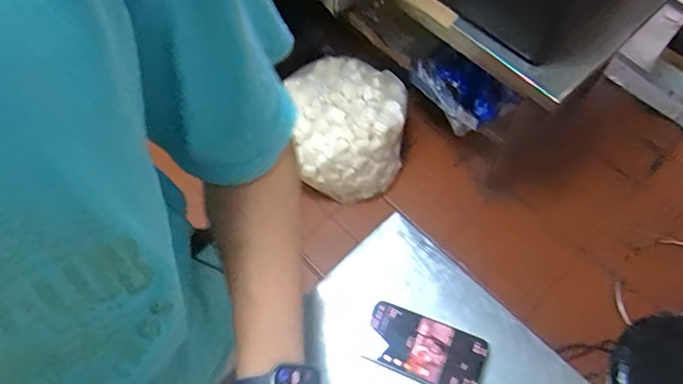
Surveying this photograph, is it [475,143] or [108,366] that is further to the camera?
[475,143]

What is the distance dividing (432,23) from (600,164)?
0.884 metres

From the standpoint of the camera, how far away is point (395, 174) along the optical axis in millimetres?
1531

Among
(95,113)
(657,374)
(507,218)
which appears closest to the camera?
(95,113)

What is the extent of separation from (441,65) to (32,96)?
1336mm

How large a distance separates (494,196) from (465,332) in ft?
3.457

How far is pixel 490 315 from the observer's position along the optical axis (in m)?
0.617

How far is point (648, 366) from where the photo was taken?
939 mm

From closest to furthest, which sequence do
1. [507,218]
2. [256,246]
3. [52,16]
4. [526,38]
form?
[52,16]
[256,246]
[526,38]
[507,218]

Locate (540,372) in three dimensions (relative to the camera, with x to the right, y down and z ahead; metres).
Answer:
(0.228, 0.206, 0.587)

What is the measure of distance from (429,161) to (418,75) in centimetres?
30.0

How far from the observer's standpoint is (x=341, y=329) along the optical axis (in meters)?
0.602

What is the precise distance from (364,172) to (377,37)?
0.457 metres

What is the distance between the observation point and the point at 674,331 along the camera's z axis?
3.137 feet

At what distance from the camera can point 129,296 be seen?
0.962ft

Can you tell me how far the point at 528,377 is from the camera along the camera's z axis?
0.584m

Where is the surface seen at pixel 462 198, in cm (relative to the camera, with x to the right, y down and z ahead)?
(38.7, 2.0, 163.7)

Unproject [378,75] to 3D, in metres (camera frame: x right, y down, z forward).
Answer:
(0.110, -0.334, 1.477)

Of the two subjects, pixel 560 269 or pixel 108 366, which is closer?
pixel 108 366

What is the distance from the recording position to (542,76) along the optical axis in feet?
3.762

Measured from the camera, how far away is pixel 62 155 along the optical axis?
225 mm

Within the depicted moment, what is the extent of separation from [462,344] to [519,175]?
1.081 metres

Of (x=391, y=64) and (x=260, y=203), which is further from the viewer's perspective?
(x=391, y=64)
